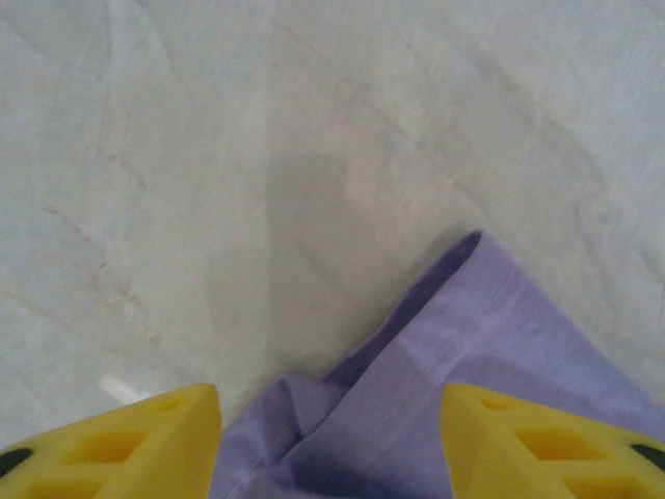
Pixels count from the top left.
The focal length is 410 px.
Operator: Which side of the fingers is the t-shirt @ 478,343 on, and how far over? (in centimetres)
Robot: 5.0 right
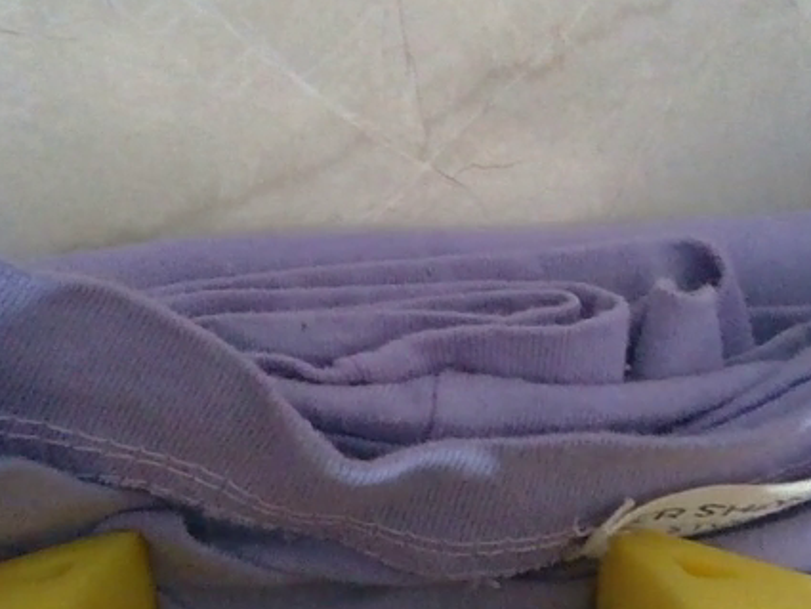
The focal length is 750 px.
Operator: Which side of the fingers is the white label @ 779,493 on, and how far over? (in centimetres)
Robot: 4.9 right
